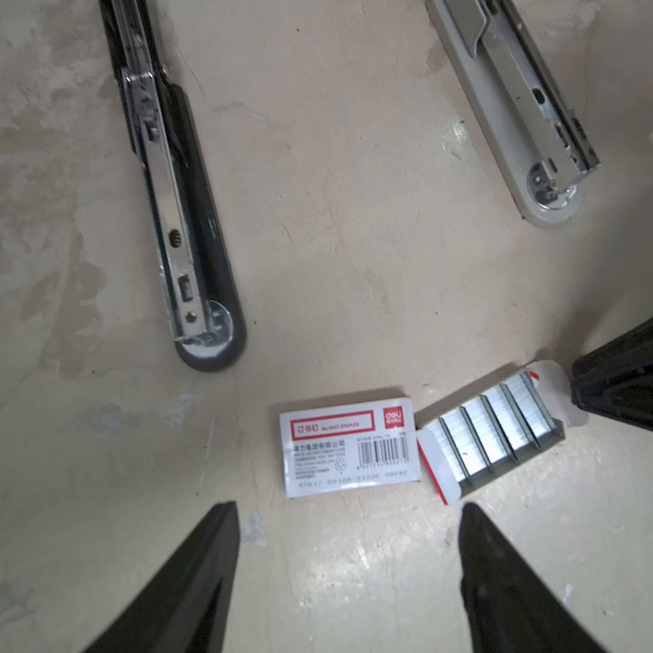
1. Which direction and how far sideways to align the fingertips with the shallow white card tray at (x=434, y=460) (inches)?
Something like 2.0 inches to the right.
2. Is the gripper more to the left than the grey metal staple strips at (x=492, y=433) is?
yes
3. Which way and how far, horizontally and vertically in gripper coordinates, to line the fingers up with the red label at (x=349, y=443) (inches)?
Aligning the claw with the red label at (x=349, y=443) in the end effector's frame takes 0.2 inches to the right and 2.0 inches down.
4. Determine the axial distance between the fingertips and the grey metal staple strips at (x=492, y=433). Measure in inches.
Roughly 3.5 inches ahead of the tips.
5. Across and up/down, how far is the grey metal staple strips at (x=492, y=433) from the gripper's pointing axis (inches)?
Shift 3.3 inches to the right and 2.2 inches down.
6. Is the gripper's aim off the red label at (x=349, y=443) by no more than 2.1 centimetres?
no
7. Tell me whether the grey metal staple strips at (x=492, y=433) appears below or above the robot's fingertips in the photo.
In the photo, the grey metal staple strips at (x=492, y=433) is above the robot's fingertips.
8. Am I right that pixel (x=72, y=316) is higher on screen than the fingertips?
Yes.
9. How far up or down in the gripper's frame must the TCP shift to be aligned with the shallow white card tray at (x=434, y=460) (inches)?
The up/down move of the end effector in its own frame that lines it up with the shallow white card tray at (x=434, y=460) is 2.6 inches down.
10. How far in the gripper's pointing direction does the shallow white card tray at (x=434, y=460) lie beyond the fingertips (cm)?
About 8.0 centimetres along the axis.
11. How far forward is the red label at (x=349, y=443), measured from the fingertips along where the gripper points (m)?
0.078 metres more.
